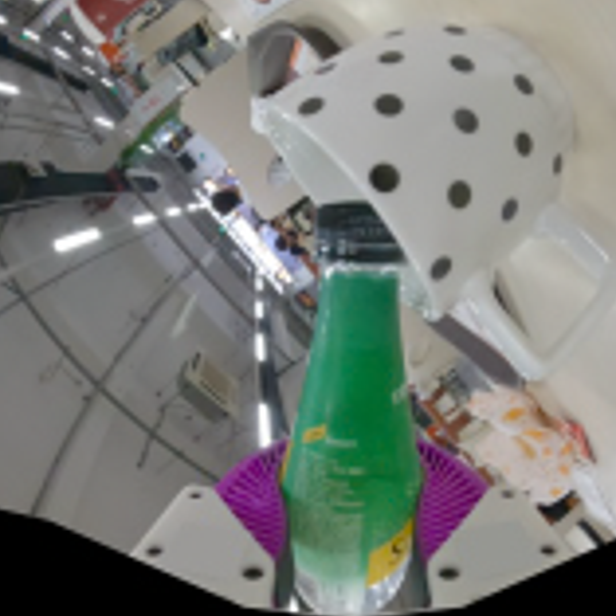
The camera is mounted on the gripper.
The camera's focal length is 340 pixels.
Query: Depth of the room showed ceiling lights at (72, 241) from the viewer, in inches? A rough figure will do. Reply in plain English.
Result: Around 123 inches.
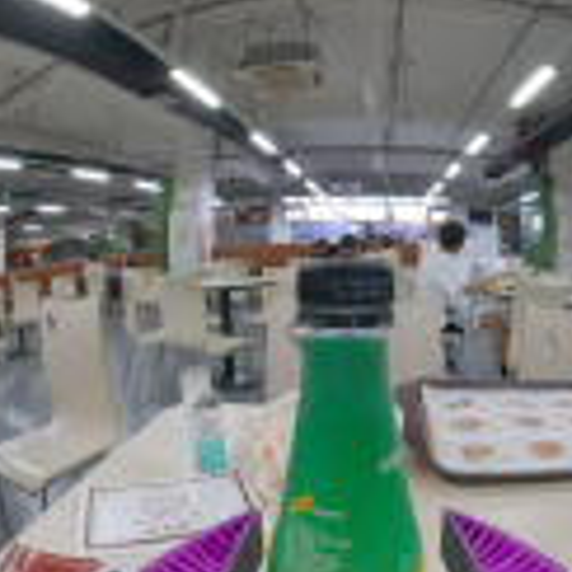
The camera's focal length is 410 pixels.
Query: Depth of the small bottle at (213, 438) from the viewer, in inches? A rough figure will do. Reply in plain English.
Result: Around 15 inches.
